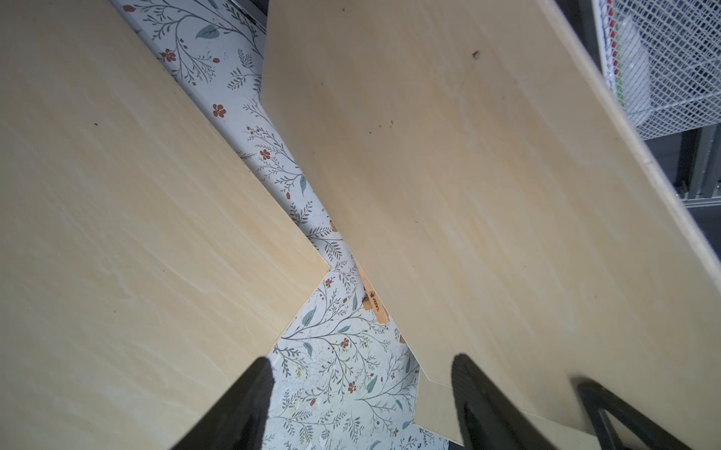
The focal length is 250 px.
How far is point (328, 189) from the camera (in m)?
0.298
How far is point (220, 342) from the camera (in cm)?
26.9
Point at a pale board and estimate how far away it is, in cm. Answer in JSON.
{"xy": [537, 258], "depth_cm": 15.2}
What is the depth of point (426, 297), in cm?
26.1
